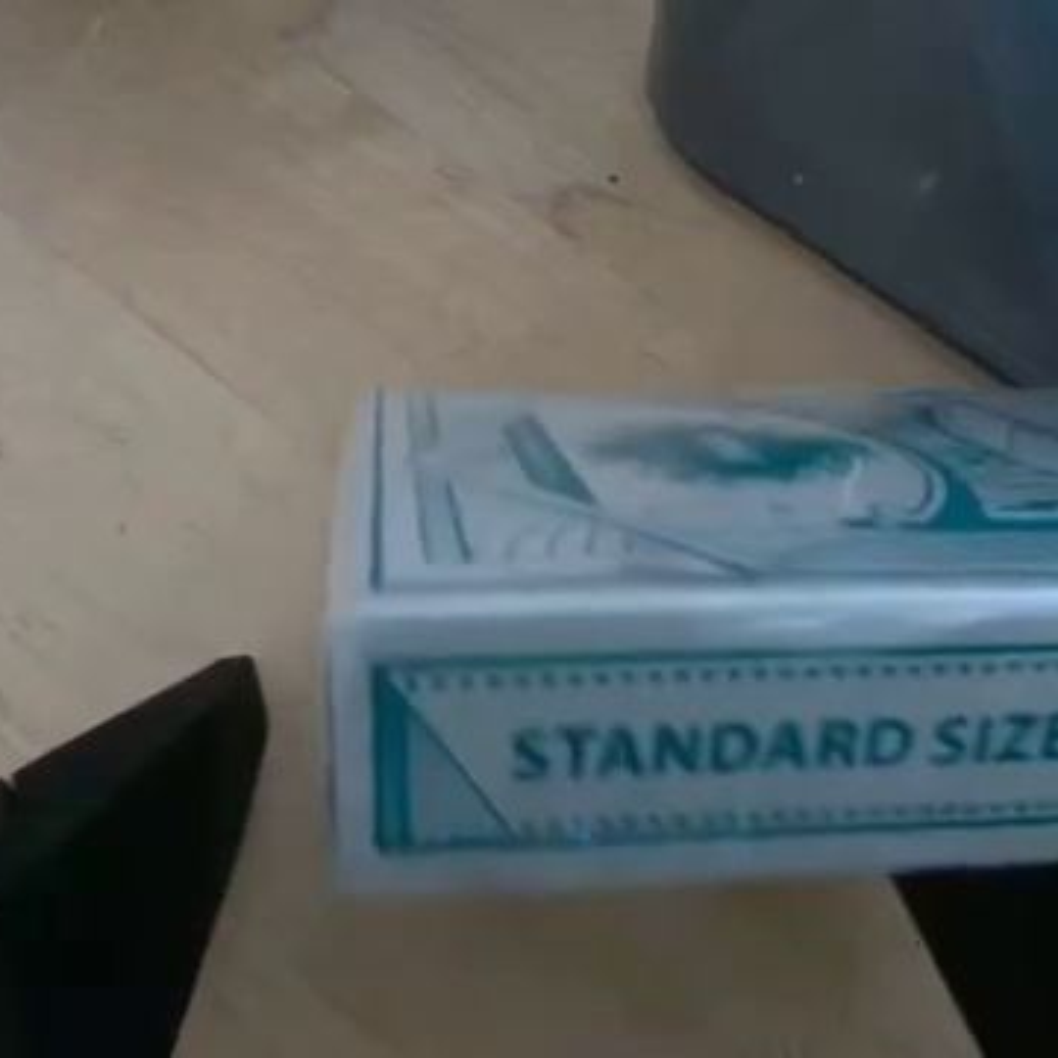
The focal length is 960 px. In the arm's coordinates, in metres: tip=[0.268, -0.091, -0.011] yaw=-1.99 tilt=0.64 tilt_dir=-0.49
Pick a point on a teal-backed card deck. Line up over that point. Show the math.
Teal-backed card deck: at (774, 633)
Where the gripper would land: (546, 695)
Error right in the picture ≈ 0.005 m
Error up in the picture ≈ -0.003 m
Picture right, in the arm's axes = (cos(yaw), sin(yaw)) = (cos(-1.99), sin(-1.99)) = (-0.407, -0.913)
Picture up, in the arm's axes = (-sin(yaw), cos(yaw)) = (0.913, -0.407)
Move = error right × picture right + error up × picture up = 0.005 × (-0.407, -0.913) + (-0.003) × (0.913, -0.407) = (-0.005, -0.003) m
Goal = tip + move = (0.268, -0.091) + (-0.005, -0.003) = (0.263, -0.094) m
Distance to move = √((-0.005)² + (-0.003)²) = 0.006 m
Lined up before the move (within 0.02 m)? 0.006 < 0.02, so yes
